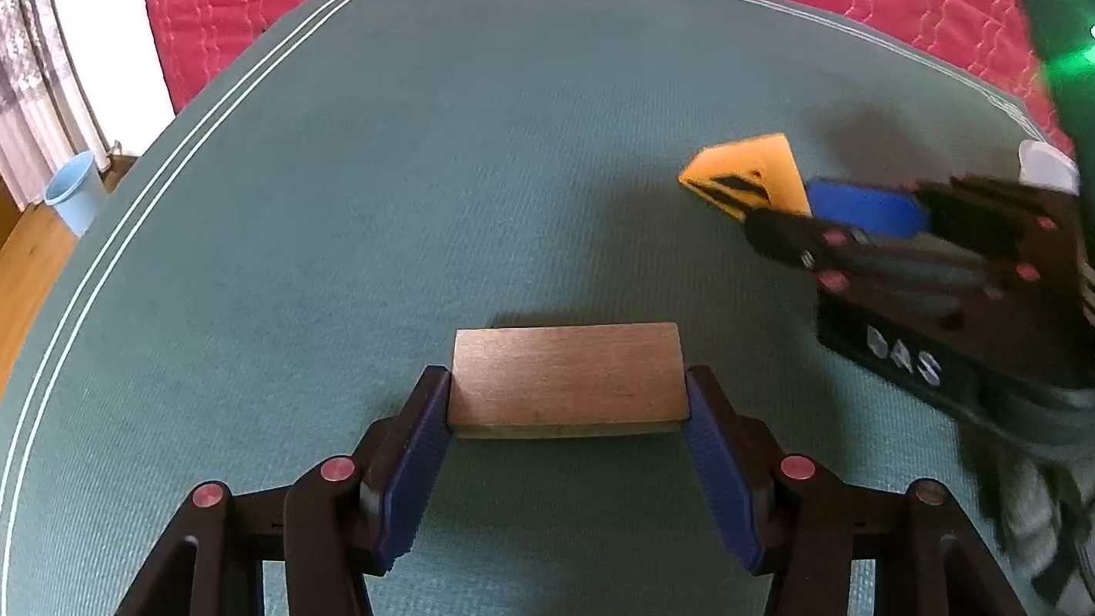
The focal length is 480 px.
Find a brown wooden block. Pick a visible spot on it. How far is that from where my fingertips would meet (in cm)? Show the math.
Where the fingertips would meet: at (570, 373), depth ≈ 13.1 cm
Brown wooden block: at (600, 378), depth ≈ 11.4 cm
Ahead = object depth - fingertip depth = 11.4 - 13.1 = -1.7 cm
Right of the fingertips ≈ 0.7 cm
Down from the fingertips ≈ -0.3 cm
Distance = √(ahead² + right² + down²) = √((-1.7)² + 0.7² + (-0.3)²) = 1.9 cm
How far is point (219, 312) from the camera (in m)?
0.136
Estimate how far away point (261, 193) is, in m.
0.173
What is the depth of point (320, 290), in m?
0.147
